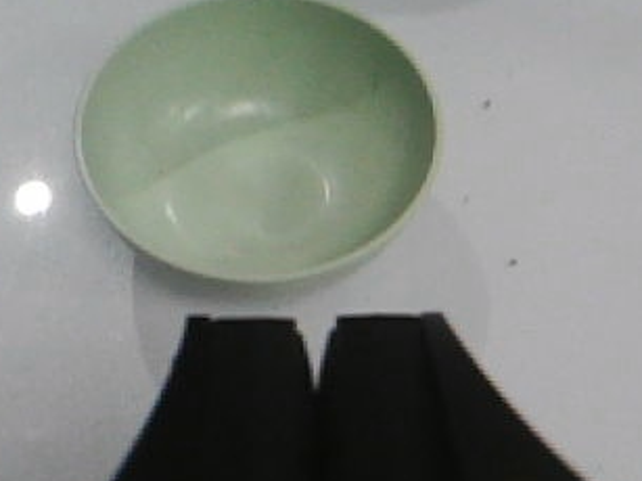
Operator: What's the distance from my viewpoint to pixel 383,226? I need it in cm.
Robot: 39.9 cm
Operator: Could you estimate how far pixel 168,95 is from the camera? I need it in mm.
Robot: 445 mm
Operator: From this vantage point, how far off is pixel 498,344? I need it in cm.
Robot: 40.9 cm
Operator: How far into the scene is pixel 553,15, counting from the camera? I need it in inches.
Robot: 19.6 in
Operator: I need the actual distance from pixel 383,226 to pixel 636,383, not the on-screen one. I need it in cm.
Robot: 11.2 cm
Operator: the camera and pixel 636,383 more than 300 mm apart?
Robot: Yes
